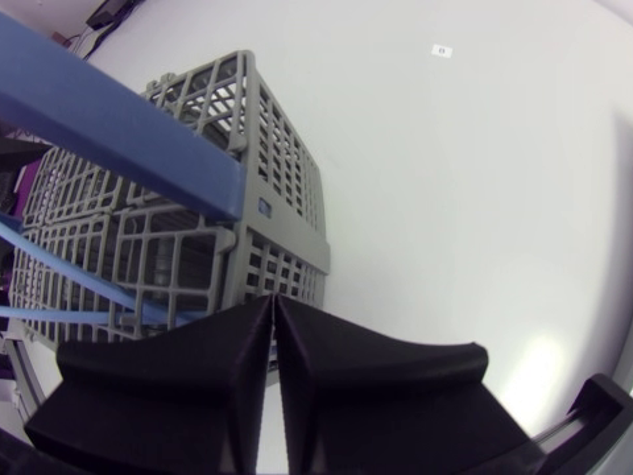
The spot at pixel column 429, row 73 sits 21.6 centimetres from the camera.
Looking through the camera, the spot at pixel column 420, row 157 is about 20.2 centimetres away.
For the spot at pixel column 518, row 268 versus the spot at pixel column 381, row 93, closer to the camera is the spot at pixel column 518, row 268.
Relative to the camera, the spot at pixel column 300, row 108 sits at a depth of 24.5 centimetres.
The 3D distance between the spot at pixel column 300, row 108 and the spot at pixel column 509, row 197 comes to 18.4 centimetres.
